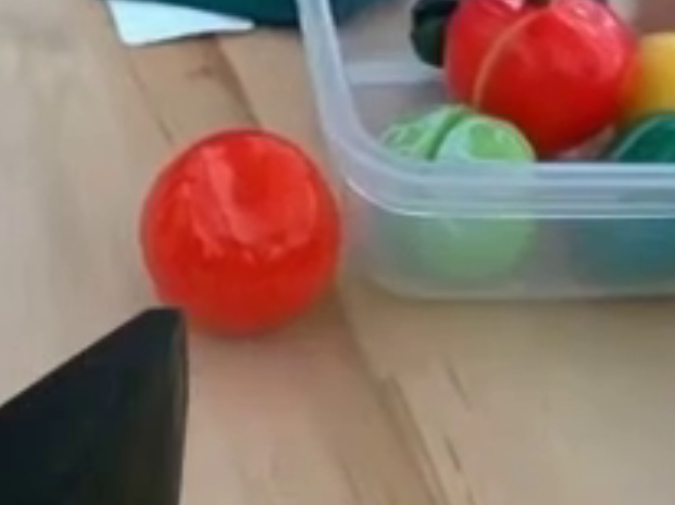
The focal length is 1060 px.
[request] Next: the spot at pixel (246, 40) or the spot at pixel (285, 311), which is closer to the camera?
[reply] spot at pixel (285, 311)
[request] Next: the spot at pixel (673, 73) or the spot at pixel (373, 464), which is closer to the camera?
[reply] spot at pixel (373, 464)
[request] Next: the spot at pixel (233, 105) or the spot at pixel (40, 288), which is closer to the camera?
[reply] spot at pixel (40, 288)
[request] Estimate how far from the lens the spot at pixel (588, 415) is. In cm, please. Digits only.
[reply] 29.4
